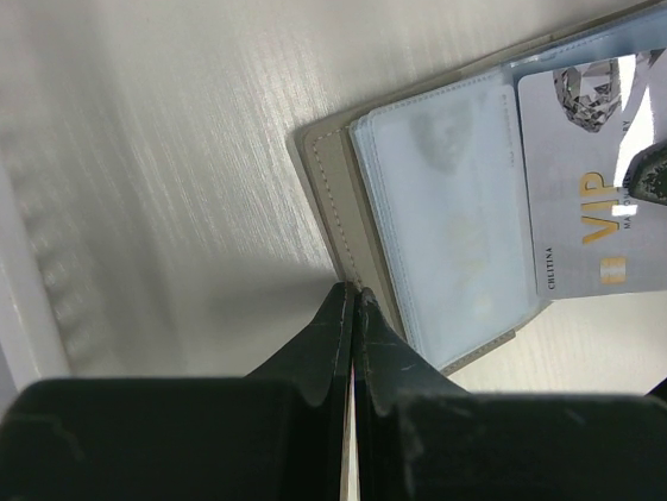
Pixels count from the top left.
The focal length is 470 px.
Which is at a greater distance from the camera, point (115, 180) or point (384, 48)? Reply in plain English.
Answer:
It's point (384, 48).
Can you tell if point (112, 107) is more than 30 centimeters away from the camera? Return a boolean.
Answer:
false
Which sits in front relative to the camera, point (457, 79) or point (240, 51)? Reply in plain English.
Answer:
Should be point (240, 51).
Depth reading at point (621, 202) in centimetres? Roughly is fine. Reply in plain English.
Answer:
I'd say 16 centimeters.
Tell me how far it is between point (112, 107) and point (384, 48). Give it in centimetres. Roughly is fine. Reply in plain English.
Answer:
My estimate is 8 centimeters.
